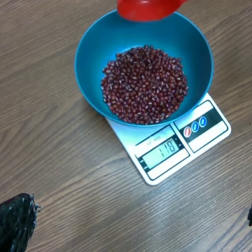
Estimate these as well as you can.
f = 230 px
| lateral gap from the fingertips to the bowl at 87,48 | 7.5 cm left. |
| EE-frame vertical error the bowl at 87,48 | 3.4 cm up. |
| approach-axis distance from fingertips to the bowl at 87,48 | 23.8 cm. |
